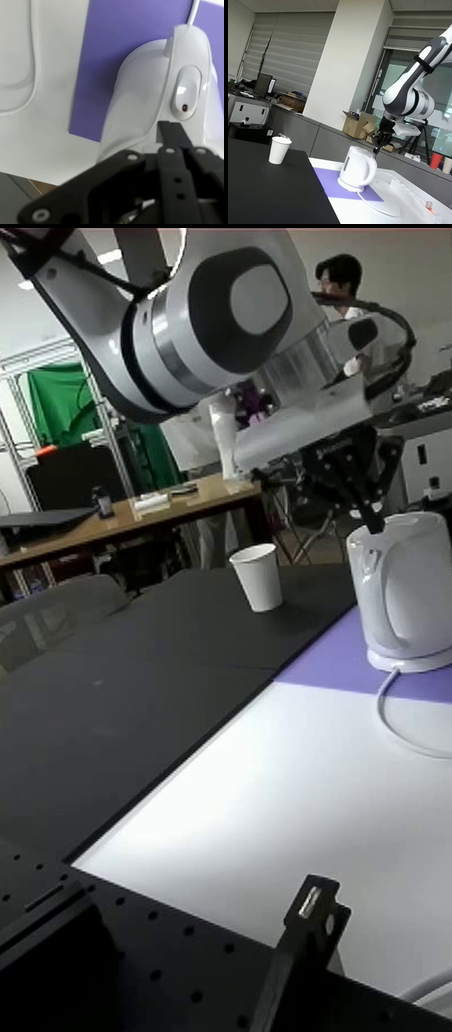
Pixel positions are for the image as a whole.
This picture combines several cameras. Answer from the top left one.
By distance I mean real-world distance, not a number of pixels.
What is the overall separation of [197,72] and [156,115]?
0.139 feet

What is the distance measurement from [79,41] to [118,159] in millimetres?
277

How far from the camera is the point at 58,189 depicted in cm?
9.9

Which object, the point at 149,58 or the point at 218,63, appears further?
the point at 218,63

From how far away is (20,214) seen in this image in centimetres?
8.6

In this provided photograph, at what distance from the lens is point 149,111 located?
0.727 feet

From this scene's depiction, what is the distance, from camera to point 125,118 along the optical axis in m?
0.239

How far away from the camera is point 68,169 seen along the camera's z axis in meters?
0.525

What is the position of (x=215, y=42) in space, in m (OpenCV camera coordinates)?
(0.127, -0.085, 0.329)

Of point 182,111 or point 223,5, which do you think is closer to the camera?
point 182,111

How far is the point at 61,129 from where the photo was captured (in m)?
0.467

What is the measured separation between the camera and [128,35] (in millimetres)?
347

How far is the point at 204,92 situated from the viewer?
0.625ft

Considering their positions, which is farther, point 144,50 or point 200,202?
point 144,50

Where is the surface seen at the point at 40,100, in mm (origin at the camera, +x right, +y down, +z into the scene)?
(-113, -19, 438)

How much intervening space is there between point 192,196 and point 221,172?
0.021 m

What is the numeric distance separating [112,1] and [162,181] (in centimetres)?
27.8
